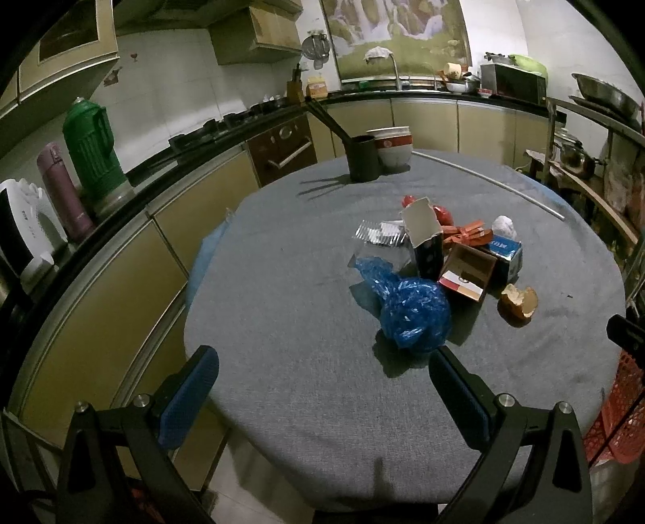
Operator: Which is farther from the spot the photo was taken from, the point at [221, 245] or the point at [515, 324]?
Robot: the point at [221, 245]
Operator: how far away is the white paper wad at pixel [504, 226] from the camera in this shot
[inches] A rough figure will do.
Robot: approx. 11 inches
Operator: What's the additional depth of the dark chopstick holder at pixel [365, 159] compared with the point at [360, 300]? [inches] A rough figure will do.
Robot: approx. 9 inches
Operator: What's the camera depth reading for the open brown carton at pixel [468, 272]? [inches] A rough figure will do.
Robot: approx. 9 inches
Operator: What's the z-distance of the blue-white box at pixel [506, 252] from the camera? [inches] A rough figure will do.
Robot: approx. 9 inches
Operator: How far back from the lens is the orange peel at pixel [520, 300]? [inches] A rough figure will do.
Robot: approx. 9 inches
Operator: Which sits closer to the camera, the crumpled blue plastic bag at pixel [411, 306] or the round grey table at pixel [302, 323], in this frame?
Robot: the crumpled blue plastic bag
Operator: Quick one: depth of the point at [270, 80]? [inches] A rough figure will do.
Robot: approx. 62 inches
